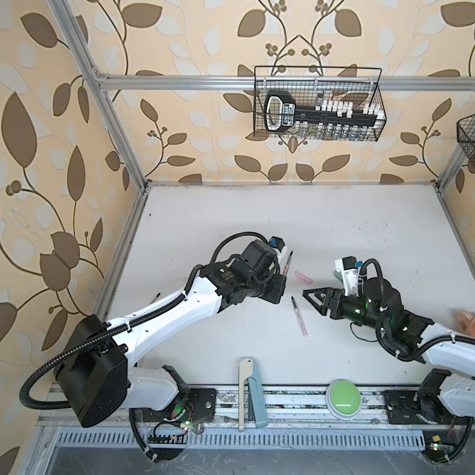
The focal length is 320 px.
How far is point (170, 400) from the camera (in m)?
0.631
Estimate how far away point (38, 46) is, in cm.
74.1
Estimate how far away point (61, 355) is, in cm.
39.4
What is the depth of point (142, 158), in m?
1.181
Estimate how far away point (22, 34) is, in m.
0.702
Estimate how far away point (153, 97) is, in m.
0.987
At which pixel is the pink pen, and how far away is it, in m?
(301, 322), 0.883 m
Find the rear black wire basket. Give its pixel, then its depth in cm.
(291, 103), 82.8 cm
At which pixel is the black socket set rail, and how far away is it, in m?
(281, 111), 0.847 m
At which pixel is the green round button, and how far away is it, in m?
(343, 400), 0.741 m
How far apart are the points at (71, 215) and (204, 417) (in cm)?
62.7
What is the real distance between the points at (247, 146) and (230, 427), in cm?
83.8
